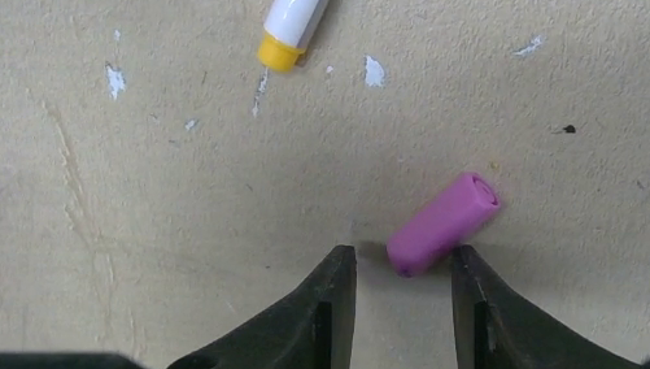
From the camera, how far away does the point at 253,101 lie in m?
0.149

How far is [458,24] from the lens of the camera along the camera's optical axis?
12.4 cm

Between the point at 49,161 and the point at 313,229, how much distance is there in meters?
0.082

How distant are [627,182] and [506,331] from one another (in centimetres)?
6.4

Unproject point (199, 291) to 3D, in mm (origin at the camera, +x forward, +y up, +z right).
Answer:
(180, -33, -38)

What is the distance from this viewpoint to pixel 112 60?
15.7 cm

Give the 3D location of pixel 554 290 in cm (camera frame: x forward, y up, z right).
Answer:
(14.2, -2.8, 6.1)

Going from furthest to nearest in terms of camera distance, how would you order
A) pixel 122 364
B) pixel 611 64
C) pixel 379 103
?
1. pixel 379 103
2. pixel 611 64
3. pixel 122 364

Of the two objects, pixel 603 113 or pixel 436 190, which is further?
pixel 436 190

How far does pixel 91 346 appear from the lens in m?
0.206

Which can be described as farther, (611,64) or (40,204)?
(40,204)

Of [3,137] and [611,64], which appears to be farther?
[3,137]

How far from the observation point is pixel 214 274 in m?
0.176

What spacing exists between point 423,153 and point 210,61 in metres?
0.059

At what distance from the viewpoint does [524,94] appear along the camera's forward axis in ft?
0.411

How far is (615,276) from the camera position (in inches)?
5.30

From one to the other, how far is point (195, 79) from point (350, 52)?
0.140 feet

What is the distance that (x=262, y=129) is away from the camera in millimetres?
151

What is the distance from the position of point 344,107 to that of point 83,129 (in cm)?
7.7

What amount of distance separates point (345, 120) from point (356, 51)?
0.69 inches

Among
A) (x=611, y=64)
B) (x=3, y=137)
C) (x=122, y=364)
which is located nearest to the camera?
(x=122, y=364)

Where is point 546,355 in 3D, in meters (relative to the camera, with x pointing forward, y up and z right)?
(0.073, -0.024, 0.031)

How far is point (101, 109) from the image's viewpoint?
0.164 m
